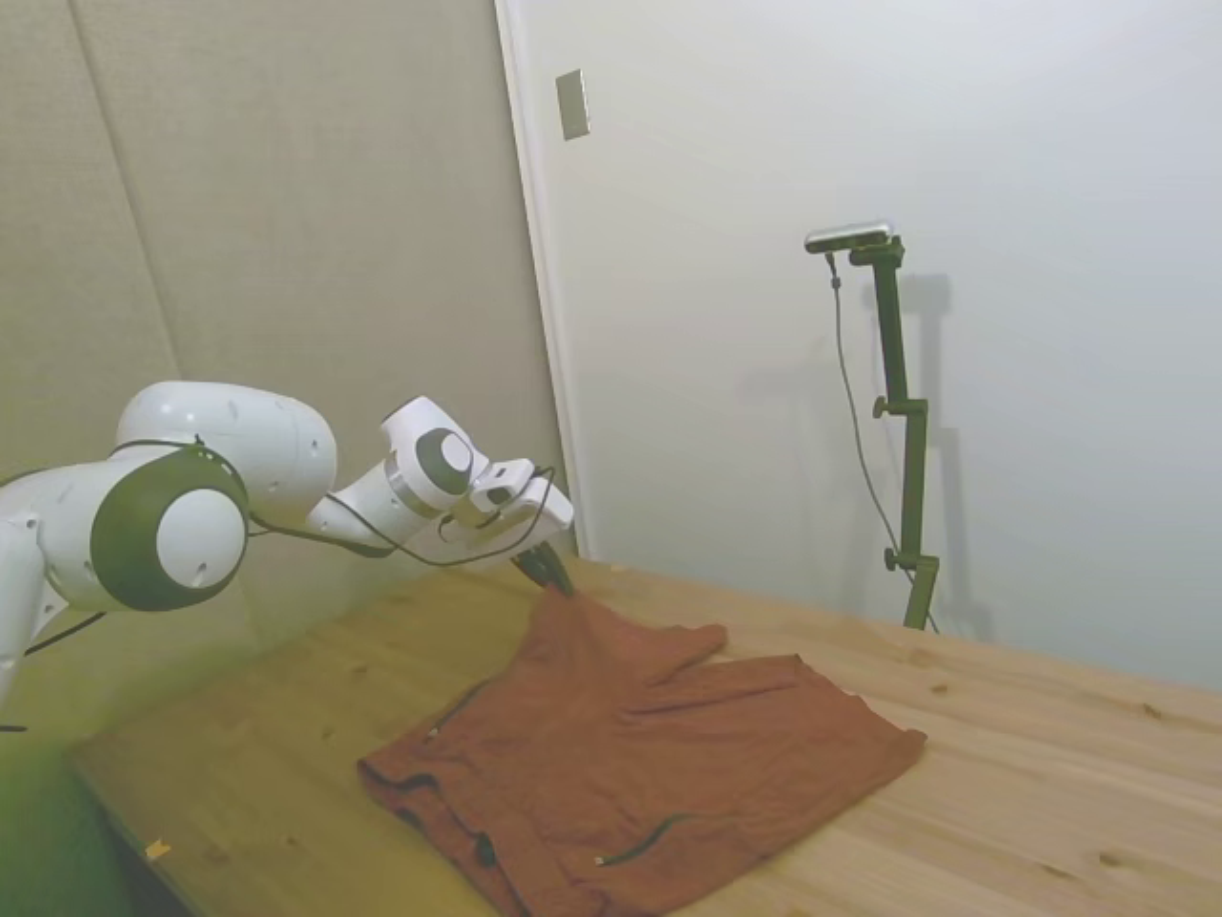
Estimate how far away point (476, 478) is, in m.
0.982
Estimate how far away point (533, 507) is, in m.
0.983
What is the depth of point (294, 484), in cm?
67.4
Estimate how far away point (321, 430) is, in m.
0.701
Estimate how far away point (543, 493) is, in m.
0.976
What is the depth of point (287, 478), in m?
0.663
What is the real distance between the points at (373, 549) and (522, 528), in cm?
19.7
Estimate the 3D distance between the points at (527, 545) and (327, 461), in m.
0.377
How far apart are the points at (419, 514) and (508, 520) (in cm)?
15.2
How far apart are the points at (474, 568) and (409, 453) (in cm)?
26.3
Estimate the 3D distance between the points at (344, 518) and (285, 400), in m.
0.225
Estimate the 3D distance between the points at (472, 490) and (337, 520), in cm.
18.2
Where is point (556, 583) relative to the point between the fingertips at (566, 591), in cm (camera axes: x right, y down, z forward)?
-1.2, -1.4, -1.9
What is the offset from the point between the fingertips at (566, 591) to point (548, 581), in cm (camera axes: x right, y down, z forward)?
-2.3, -1.6, -1.6
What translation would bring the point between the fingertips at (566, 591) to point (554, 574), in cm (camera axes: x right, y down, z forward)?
-1.4, -2.9, -2.9
